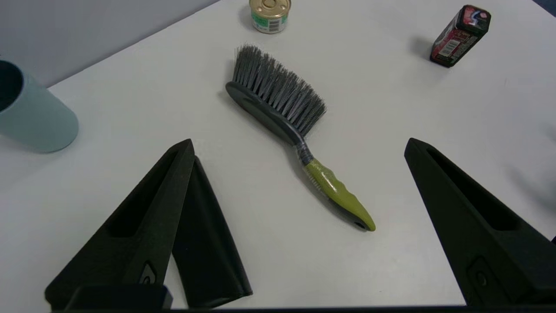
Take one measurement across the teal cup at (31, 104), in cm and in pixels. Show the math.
Real size ≈ 6.8 cm
Edge pixels: (6, 136), (46, 88)
Size in the image = sqrt((46 - 6)^2 + (136 - 88)^2) = 62 px
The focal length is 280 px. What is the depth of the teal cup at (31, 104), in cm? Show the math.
Depth = focal length * real size / size in the image = 280 * 6.8 / 62 = 30.7 cm
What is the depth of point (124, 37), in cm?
42.5
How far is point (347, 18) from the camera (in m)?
0.487
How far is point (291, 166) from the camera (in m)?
0.384
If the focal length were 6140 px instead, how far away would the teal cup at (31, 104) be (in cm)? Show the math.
Depth = focal length * real size / size in the image = 6140 * 6.8 / 62 = 673.4 cm
